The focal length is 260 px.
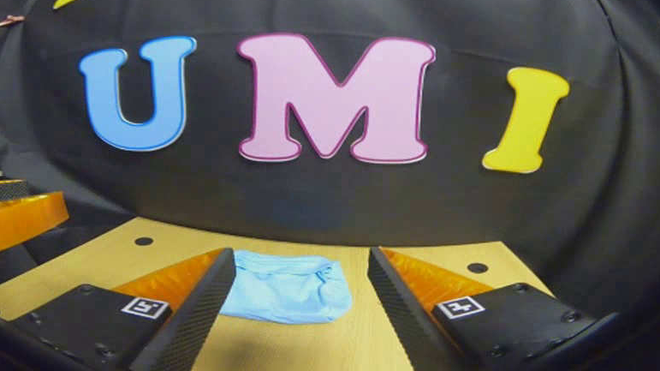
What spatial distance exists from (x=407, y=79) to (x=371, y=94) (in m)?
0.080

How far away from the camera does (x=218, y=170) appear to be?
535mm

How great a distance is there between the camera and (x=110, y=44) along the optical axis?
1.091 feet

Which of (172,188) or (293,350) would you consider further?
(172,188)

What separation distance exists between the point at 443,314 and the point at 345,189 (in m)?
0.497

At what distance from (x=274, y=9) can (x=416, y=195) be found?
0.542 m

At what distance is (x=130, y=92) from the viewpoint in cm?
41.7

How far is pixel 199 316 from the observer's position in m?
0.083

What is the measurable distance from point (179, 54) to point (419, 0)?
49.7 centimetres

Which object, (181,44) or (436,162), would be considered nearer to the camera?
(181,44)

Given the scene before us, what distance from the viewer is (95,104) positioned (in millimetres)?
403

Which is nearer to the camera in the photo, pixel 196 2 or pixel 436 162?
pixel 196 2

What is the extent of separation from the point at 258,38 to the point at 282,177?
0.326 meters

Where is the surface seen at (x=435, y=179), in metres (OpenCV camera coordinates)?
(0.241, -0.010, 0.556)

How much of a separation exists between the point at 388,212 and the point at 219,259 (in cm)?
52.5

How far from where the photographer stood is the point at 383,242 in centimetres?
67.9

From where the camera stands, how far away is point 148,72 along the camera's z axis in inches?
15.60

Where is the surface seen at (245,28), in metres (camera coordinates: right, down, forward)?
(-0.152, -0.330, 0.379)

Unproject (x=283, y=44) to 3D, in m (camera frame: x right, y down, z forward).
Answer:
(-0.078, -0.287, 0.400)

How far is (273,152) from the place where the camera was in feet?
1.683

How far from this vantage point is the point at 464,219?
63.5cm
